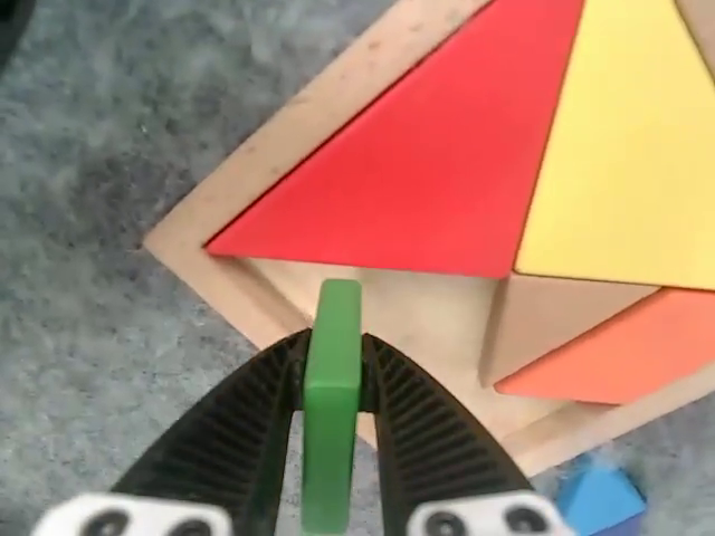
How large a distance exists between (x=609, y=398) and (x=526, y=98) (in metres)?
0.08

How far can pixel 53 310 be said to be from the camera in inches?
5.37

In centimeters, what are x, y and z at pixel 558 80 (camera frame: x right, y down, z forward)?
(3.9, -3.4, 9.6)

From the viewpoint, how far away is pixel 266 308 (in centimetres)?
12.5

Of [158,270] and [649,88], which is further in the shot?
[158,270]

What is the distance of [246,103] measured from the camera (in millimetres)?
110

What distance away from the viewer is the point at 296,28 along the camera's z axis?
0.338 feet

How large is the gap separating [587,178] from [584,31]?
2.8 centimetres

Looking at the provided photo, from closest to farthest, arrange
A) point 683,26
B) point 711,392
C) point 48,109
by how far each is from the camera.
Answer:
point 683,26
point 48,109
point 711,392

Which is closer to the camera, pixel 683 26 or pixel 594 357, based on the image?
pixel 683 26

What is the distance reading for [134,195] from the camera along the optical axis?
121 millimetres

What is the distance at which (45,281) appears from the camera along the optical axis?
0.13 meters

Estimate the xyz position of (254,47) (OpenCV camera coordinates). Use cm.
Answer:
(-2.0, -4.4, 10.5)

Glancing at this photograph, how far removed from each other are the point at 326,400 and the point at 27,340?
0.10 meters

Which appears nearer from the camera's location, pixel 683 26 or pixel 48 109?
pixel 683 26

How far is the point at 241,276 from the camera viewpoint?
123mm

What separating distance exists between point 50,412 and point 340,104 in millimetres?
129

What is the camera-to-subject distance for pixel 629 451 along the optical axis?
0.15 meters

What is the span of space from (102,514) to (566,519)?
0.465 ft

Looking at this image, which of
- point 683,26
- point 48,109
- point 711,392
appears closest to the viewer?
point 683,26

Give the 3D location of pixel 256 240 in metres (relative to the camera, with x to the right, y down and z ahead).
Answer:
(-0.021, -0.005, 0.114)

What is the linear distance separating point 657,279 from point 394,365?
6.3 centimetres

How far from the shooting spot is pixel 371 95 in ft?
0.33
